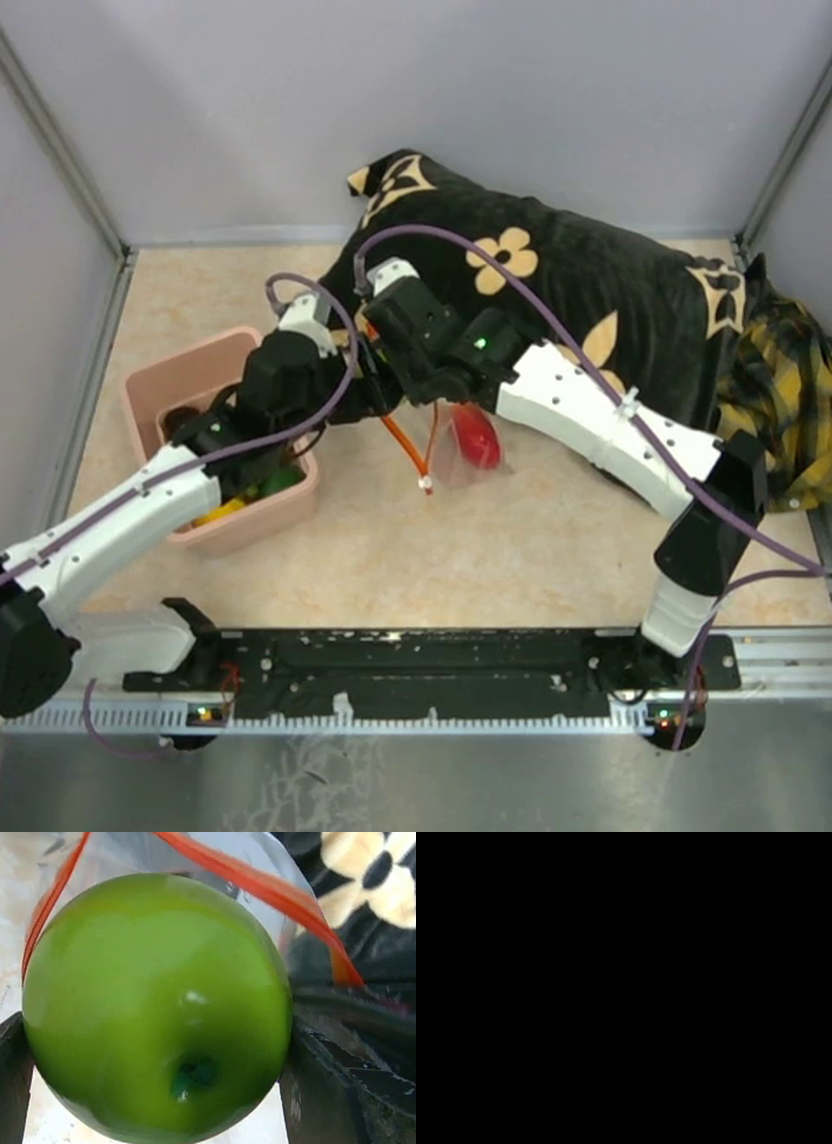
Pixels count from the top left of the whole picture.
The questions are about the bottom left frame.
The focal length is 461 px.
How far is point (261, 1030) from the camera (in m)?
0.112
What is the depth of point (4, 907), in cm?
33.7
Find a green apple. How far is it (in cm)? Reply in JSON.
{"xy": [157, 1007], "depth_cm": 10.3}
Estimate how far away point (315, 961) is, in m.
0.139
